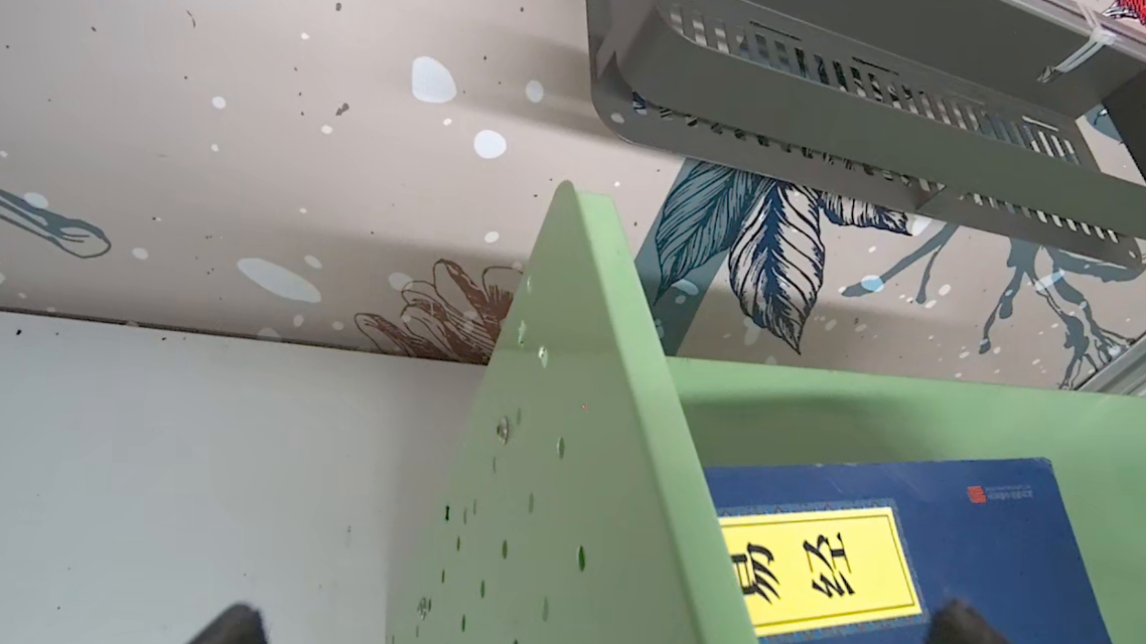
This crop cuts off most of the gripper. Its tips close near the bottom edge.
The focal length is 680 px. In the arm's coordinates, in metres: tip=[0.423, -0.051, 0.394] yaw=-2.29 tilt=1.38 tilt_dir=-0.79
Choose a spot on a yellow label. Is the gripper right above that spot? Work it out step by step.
Yellow label: at (820, 566)
Where the gripper would land: below the image
Error right in the image ≈ 0.104 m
Error up in the image ≈ 0.063 m
Image right, in the arm's axes = (cos(yaw), sin(yaw)) = (cos(-2.29), sin(-2.29)) = (-0.659, -0.752)
Image up, in the arm's axes = (-sin(yaw), cos(yaw)) = (0.752, -0.659)
Move = error right × image right + error up × image up = 0.104 × (-0.659, -0.752) + 0.063 × (0.752, -0.659) = (-0.021, -0.120) m
Goal = tip + move = (0.423, -0.051) + (-0.021, -0.120) = (0.402, -0.171) m
Distance to move = √((-0.021)² + (-0.120)²) = 0.122 m
Lined up (within 0.02 m)? 0.122 ≥ 0.02, so no
